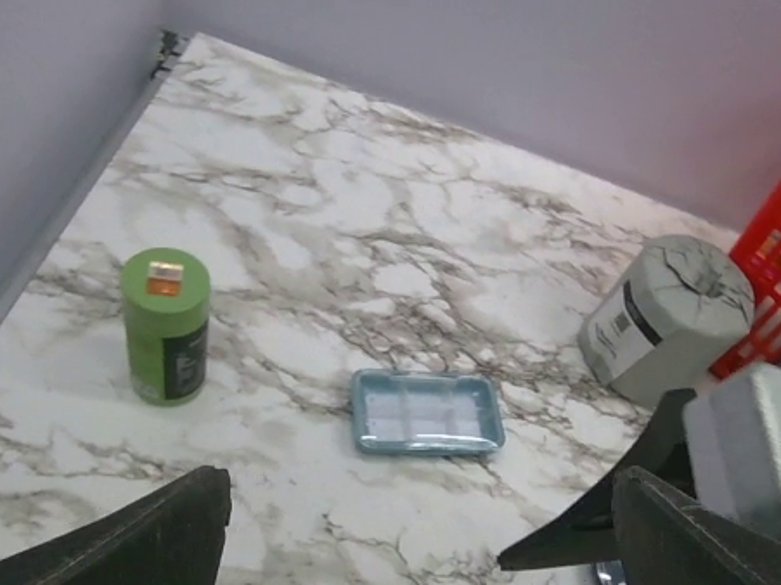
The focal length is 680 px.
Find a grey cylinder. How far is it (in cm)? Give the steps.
Location: (665, 319)
Opposite edges: (615, 391), (723, 253)
Apparent span = sqrt((723 - 615)**2 + (391 - 253)**2) = 175 px
Physical span ~ 14.5 cm
Distance from the camera = focal length * physical span / apparent span = 680 * 14.5 / 175 = 56.3 cm
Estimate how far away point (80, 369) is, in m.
0.464
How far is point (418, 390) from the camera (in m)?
0.529
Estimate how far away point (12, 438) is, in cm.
42.5
